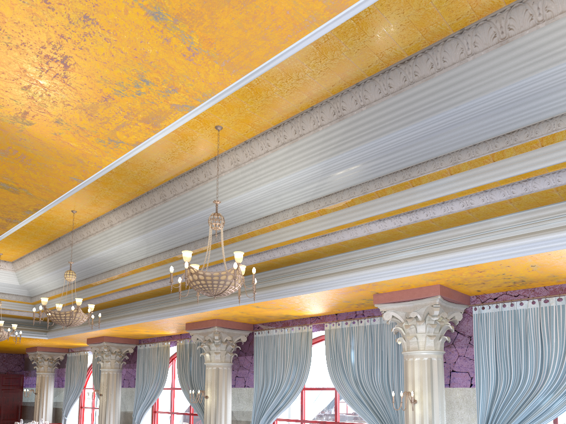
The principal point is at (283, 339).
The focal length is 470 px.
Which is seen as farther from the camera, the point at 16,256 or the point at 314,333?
the point at 16,256

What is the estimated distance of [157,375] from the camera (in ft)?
41.7

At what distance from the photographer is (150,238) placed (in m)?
8.34

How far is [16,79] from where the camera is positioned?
2.23m

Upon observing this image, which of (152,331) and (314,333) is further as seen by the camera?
(152,331)

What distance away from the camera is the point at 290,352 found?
9.47 metres

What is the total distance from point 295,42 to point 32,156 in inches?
74.8

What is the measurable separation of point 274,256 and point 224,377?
3.72 m

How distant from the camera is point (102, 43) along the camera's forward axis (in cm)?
200

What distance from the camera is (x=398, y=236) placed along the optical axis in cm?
617

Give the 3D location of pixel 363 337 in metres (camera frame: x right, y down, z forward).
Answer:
(1.42, -0.03, 8.32)

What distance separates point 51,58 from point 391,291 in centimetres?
550

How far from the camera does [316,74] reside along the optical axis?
4735 millimetres

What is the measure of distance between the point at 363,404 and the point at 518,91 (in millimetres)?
5305

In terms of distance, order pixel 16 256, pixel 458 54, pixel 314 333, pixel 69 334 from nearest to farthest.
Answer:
pixel 458 54
pixel 314 333
pixel 16 256
pixel 69 334

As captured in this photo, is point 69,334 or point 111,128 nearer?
point 111,128

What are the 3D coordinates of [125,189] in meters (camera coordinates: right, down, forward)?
(-2.49, -2.37, 7.48)

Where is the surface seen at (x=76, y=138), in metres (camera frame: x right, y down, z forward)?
(-1.20, -1.17, 2.75)

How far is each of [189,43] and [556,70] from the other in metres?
3.44

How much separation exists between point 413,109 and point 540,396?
4095 millimetres

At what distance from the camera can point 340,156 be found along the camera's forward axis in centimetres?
540

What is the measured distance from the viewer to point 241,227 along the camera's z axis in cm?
709

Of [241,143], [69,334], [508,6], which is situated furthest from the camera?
[69,334]
